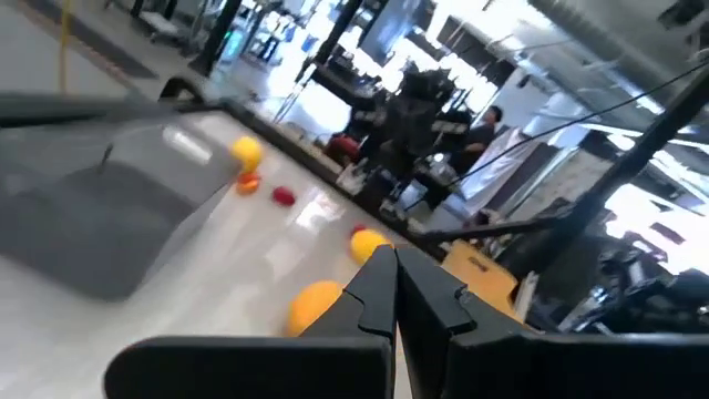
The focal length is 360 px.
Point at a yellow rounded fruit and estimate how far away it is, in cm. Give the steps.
Position in the image: (316, 298)
Edge pixels: (287, 327), (333, 281)
Size in the image = √((333 - 287)² + (327 - 281)²) = 65 px
Physical size ≈ 6.2 cm
Depth = focal length × physical size / size in the image = 360 × 6.2 / 65 = 34.3 cm
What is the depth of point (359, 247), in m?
0.550
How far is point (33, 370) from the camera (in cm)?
20.4
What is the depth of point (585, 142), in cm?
382.0
